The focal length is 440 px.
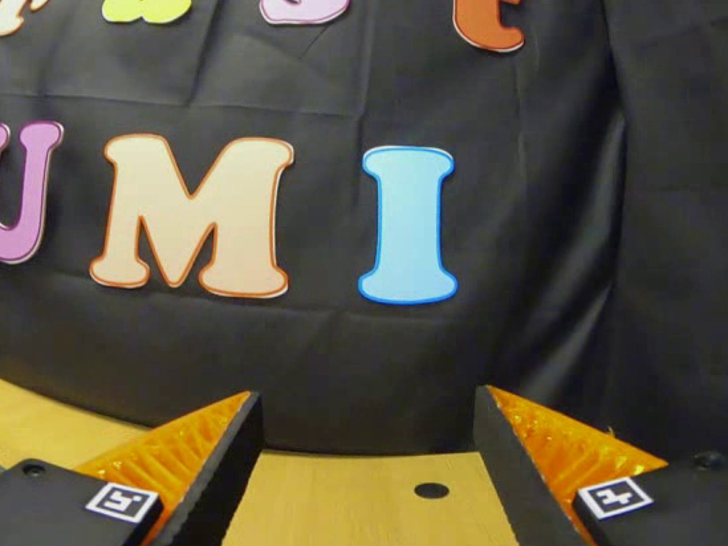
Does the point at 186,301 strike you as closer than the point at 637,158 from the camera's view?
Yes

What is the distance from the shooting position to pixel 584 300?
0.823m

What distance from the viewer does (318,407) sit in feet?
2.356

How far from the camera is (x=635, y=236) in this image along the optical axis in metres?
0.776

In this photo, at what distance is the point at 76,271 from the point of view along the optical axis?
651mm

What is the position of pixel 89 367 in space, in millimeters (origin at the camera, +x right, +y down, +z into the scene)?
(-508, 225, 666)

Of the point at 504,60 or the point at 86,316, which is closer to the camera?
the point at 86,316

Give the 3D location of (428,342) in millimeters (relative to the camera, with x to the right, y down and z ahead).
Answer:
(113, 142, 741)

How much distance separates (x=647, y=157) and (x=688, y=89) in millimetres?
198

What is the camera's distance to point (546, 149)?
2.538 ft

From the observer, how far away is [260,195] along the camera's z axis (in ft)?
2.311

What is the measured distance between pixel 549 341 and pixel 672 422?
34.3 cm

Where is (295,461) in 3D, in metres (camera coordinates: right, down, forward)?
(-0.123, 0.395, 0.703)

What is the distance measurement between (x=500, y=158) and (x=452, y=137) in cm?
10.6

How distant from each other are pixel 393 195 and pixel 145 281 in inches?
18.55

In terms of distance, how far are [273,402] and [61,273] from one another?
0.467m

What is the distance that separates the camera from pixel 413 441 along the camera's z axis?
746 millimetres

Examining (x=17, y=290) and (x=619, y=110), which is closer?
(x=17, y=290)

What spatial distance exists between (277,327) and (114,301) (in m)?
0.300

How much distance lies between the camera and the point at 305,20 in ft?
2.334

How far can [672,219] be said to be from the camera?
2.244ft
